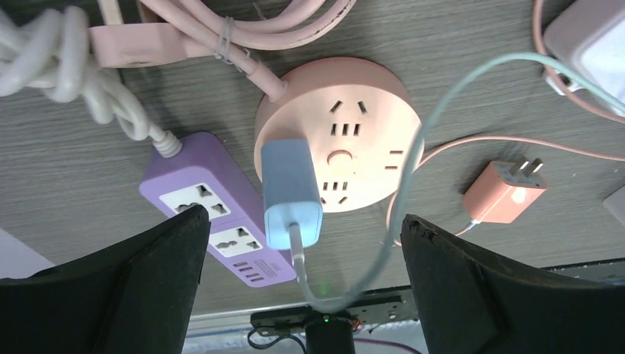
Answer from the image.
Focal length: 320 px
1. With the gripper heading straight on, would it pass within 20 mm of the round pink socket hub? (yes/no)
No.
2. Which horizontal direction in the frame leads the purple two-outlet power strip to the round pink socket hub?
Right.
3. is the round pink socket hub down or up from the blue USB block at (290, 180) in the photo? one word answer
Up.
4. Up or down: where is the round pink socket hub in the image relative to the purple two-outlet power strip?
Up.
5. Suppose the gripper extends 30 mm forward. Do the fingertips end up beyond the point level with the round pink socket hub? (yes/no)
No.
